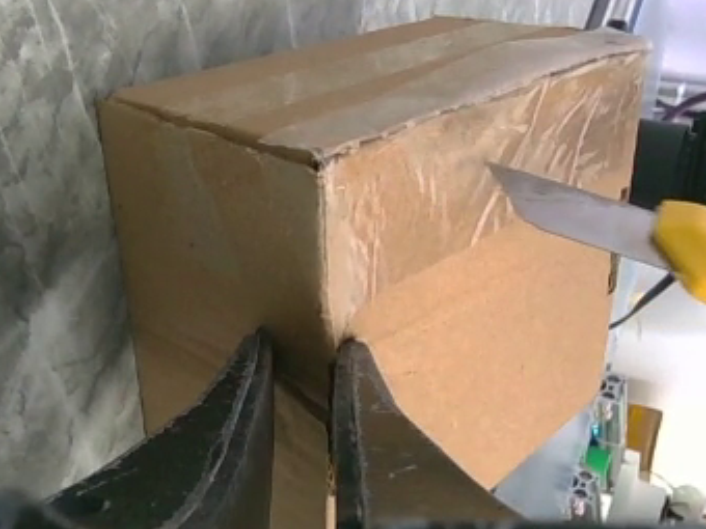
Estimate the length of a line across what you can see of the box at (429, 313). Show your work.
Physical span ≈ 11.9 cm
Edges: (137, 358), (607, 287)
Span in pixels = √((607 − 137)² + (358 − 287)²) = 475 px
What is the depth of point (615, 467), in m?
1.08
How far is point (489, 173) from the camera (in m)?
0.15
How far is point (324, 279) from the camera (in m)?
0.13
